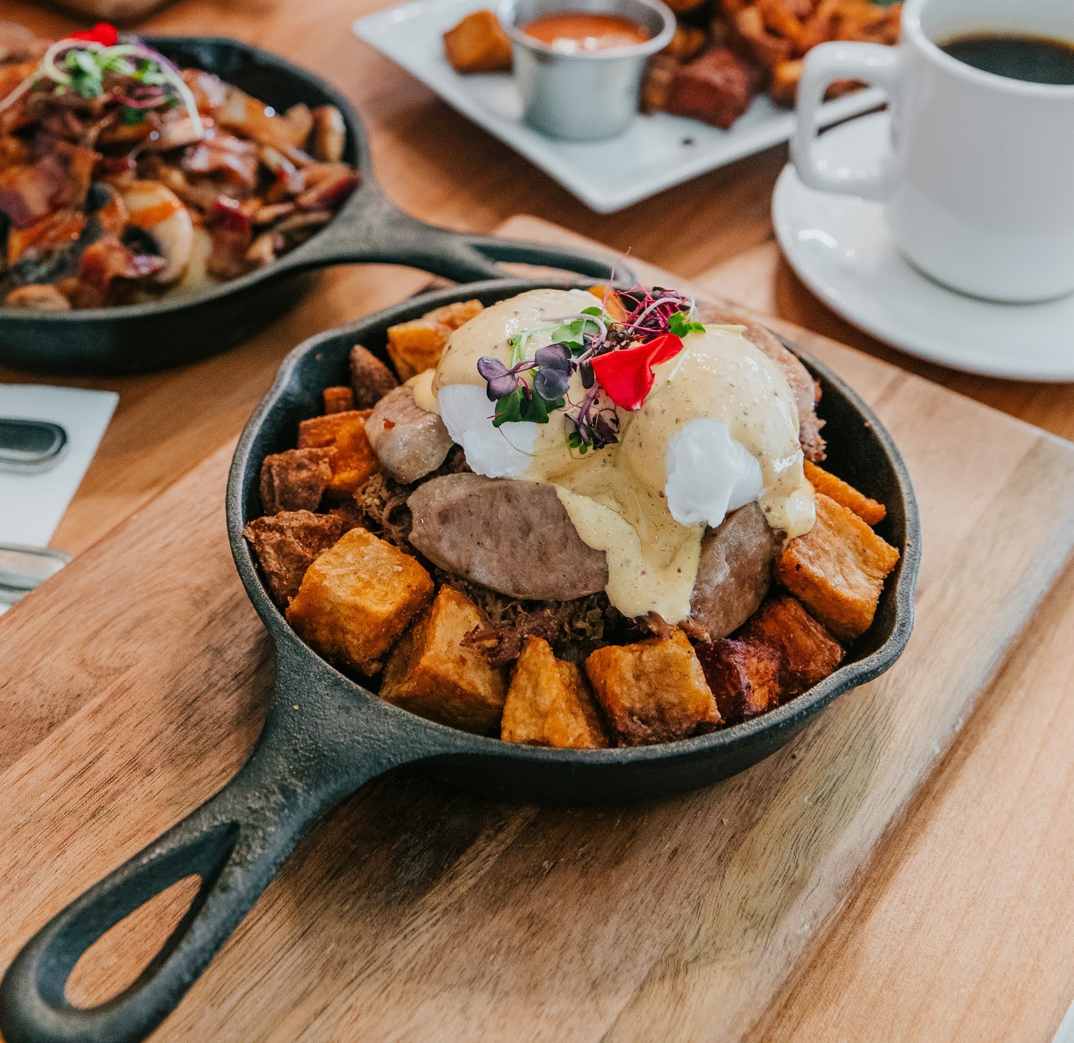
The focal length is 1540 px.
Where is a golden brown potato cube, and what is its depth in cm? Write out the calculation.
Pixel: (838, 569)
Opposite edges: (823, 493), (851, 640)
Size in pixels = sqrt((851 - 823)^2 + (640 - 493)^2) = 150 px
Physical size: about 3.9 cm
Depth = focal length * physical size / size in pixels = 1540 * 3.9 / 150 = 40.0 cm
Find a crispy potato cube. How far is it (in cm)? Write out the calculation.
Pixel: (359, 600)
Opposite edges: (312, 647), (405, 554)
Size in pixels = sqrt((405 - 312)^2 + (647 - 554)^2) = 132 px
Physical size: about 3.3 cm
Depth = focal length * physical size / size in pixels = 1540 * 3.3 / 132 = 38.5 cm
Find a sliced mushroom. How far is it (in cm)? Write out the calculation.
Pixel: (162, 225)
Opposite edges: (142, 181), (183, 271)
Size in pixels = sqrt((183 - 142)^2 + (271 - 181)^2) = 99 px
Physical size: about 3.3 cm
Depth = focal length * physical size / size in pixels = 1540 * 3.3 / 99 = 51.3 cm
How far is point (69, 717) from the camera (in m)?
0.411
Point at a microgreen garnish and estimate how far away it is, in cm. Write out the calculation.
Pixel: (593, 363)
Opposite edges: (494, 415), (692, 312)
Size in pixels = sqrt((692 - 494)^2 + (415 - 312)^2) = 223 px
Physical size: about 5.5 cm
Depth = focal length * physical size / size in pixels = 1540 * 5.5 / 223 = 38.0 cm
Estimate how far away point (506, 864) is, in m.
0.389
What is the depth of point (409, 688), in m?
0.373
